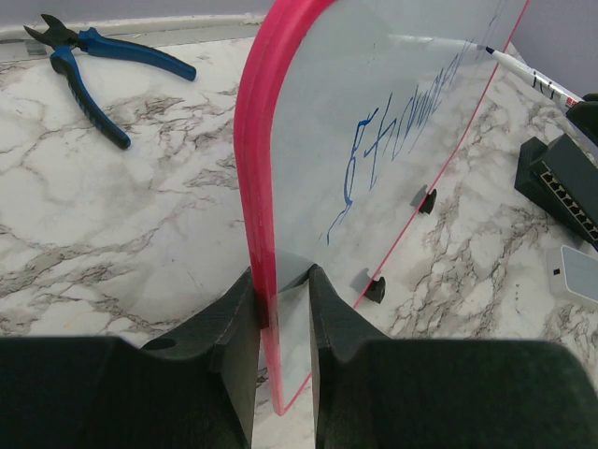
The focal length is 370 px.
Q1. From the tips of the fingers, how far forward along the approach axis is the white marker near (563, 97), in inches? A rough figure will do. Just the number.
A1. 6

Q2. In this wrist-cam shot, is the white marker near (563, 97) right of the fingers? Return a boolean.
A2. true

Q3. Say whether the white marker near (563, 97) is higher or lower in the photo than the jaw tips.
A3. higher

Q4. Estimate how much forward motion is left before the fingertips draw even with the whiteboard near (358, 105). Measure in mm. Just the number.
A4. 18

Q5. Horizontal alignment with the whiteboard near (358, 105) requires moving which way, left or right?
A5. right

